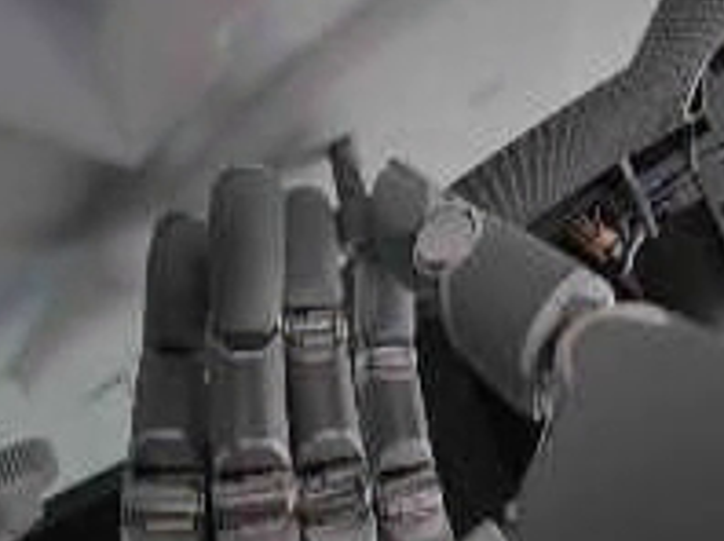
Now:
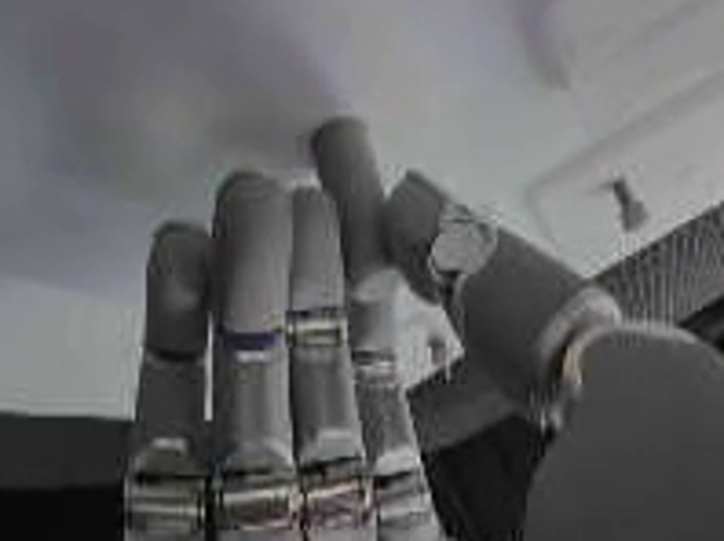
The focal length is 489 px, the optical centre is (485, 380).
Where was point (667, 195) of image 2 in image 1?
[468, 122]
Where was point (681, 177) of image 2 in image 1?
[487, 94]
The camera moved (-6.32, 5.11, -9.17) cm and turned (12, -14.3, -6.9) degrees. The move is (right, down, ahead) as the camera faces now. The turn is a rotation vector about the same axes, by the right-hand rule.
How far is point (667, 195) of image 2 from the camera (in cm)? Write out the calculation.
Match in image 1: (468, 122)
Lens distortion: too large to triangulate
Depth ≈ 27.5 cm
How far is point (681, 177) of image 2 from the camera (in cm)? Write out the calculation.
Match in image 1: (487, 94)
Lens distortion: too large to triangulate
Depth ≈ 26.0 cm
